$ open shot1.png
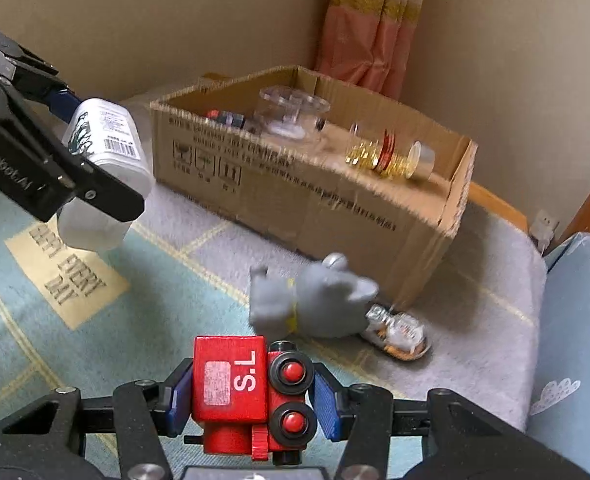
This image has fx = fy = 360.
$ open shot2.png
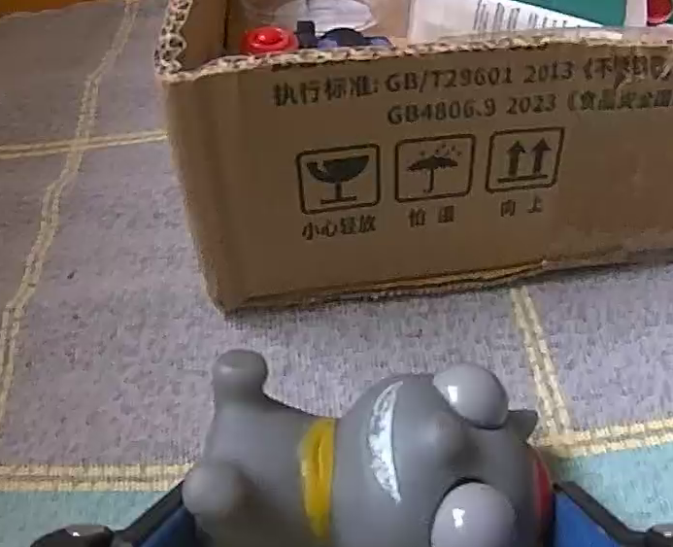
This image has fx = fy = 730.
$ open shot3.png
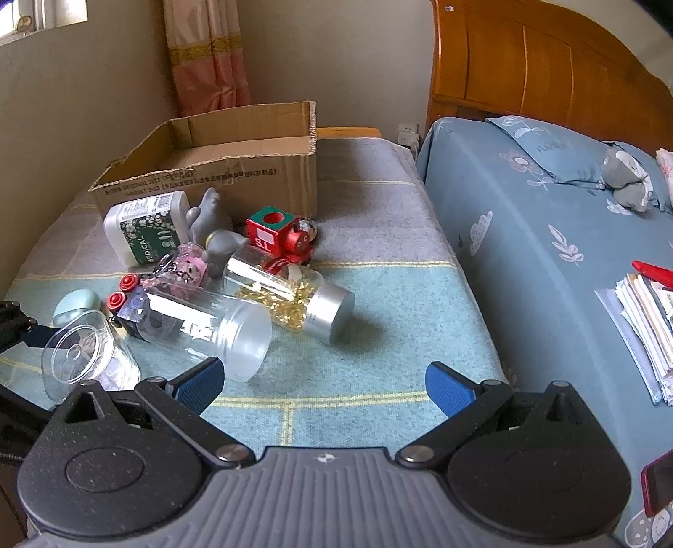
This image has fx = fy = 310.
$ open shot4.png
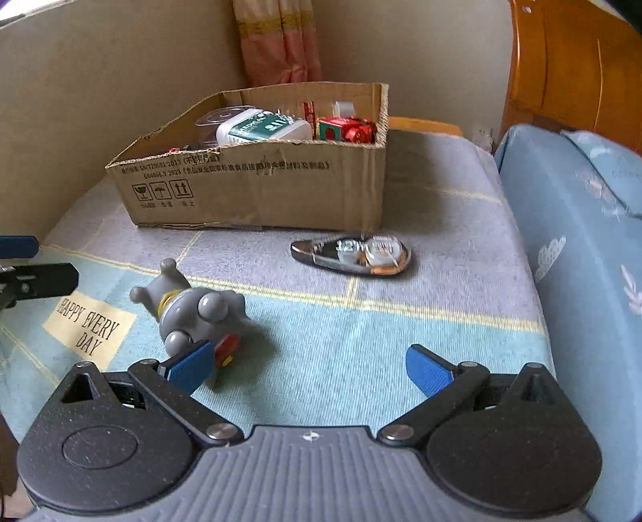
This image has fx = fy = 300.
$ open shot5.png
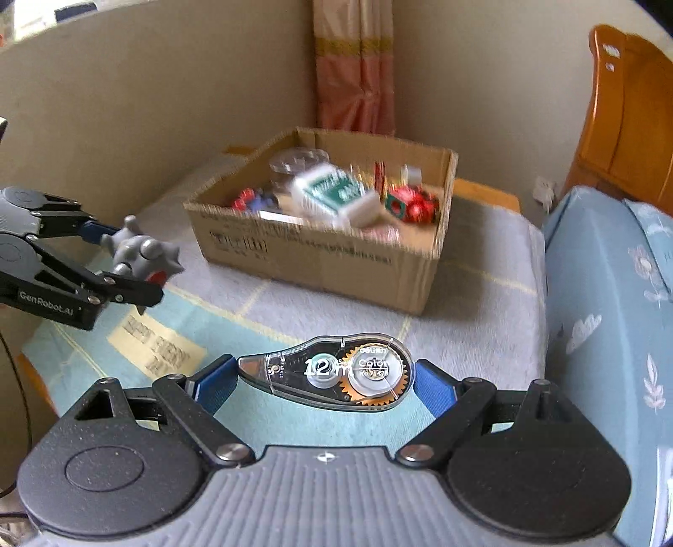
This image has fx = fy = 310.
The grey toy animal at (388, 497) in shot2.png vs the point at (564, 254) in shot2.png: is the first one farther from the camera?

no

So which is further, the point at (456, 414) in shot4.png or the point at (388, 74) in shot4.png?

the point at (388, 74) in shot4.png

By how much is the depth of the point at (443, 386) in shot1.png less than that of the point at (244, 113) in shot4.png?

6.8 cm

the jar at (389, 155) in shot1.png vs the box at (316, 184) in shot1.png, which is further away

the jar

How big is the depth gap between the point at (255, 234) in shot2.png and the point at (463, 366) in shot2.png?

5.3 cm

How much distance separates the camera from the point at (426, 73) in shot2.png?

15.9 cm

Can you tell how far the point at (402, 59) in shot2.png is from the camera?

15.6 cm

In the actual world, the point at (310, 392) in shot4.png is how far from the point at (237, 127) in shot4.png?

25.4 cm

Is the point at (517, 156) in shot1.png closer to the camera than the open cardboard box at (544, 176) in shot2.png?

no

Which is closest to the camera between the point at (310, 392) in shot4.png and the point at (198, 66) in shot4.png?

the point at (310, 392) in shot4.png

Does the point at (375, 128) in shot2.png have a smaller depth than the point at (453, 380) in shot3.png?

no

